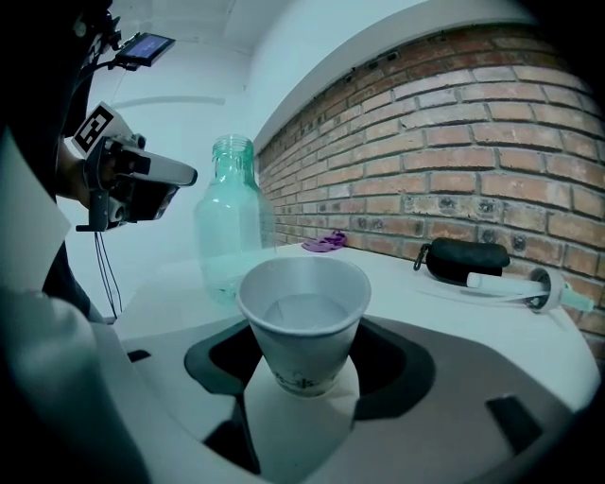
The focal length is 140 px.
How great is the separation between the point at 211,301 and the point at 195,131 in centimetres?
164.7

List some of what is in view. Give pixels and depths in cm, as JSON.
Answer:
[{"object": "container", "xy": [233, 221], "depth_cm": 16.6}, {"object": "cup", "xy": [303, 304], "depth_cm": 10.0}]

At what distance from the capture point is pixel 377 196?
15.54 inches

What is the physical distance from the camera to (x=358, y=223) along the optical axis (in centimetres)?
46.4

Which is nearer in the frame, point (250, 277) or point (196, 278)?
point (250, 277)

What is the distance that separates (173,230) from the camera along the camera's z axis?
1.03 metres

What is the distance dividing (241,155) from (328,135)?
0.51 meters

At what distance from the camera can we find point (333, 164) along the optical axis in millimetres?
516

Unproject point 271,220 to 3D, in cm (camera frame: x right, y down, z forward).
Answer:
(-4.7, -3.6, 20.2)

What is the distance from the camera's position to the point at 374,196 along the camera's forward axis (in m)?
0.40

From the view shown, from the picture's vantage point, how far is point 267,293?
0.09 metres

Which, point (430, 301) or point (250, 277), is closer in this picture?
point (250, 277)

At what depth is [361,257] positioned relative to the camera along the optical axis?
0.39 metres

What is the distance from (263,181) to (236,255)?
1165 mm

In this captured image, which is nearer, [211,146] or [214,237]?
[214,237]

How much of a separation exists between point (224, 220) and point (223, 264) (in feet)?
0.18

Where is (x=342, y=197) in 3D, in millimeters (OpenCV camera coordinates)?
(141, -180, 503)

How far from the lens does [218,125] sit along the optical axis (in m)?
1.04
